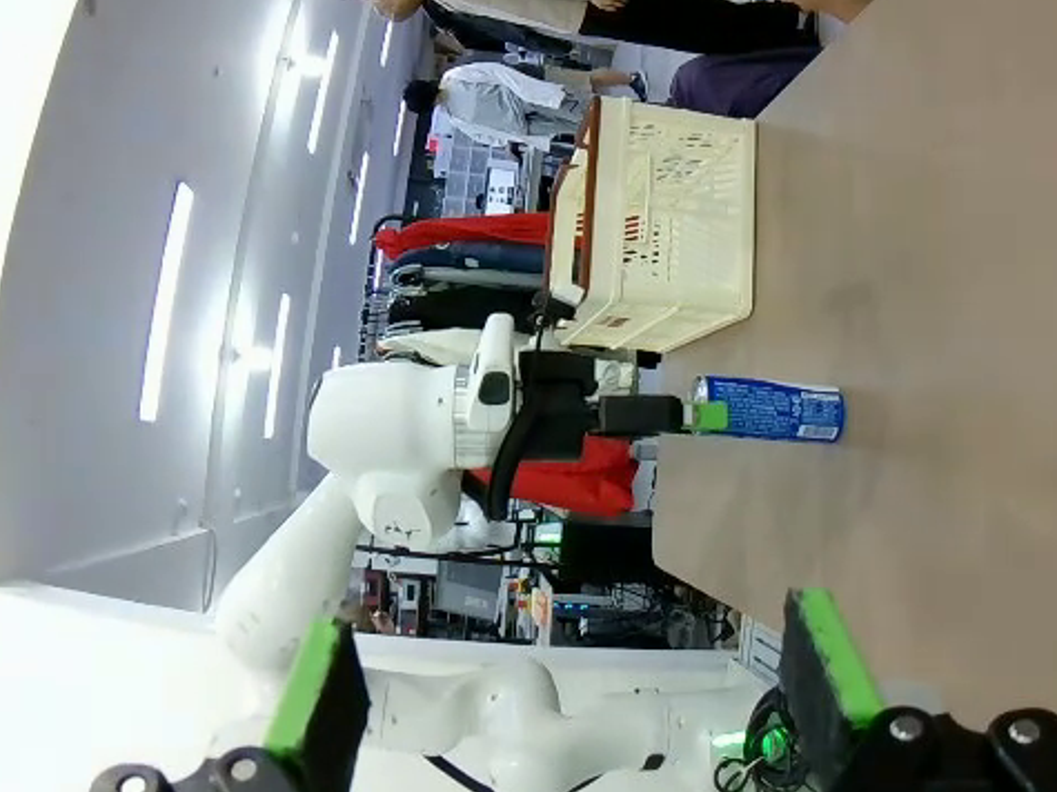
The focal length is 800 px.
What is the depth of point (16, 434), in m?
2.081
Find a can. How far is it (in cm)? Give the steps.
Location: (759, 410)
Edge pixels: (766, 439), (771, 382)
Apparent size = sqrt((771 - 766)**2 + (439 - 382)**2) = 57 px
Physical size ~ 5.0 cm
Depth = focal length * physical size / apparent size = 800 * 5.0 / 57 = 70.2 cm
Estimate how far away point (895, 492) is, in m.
0.588
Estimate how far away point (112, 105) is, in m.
2.410
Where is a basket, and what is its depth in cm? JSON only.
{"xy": [650, 205], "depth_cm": 90.9}
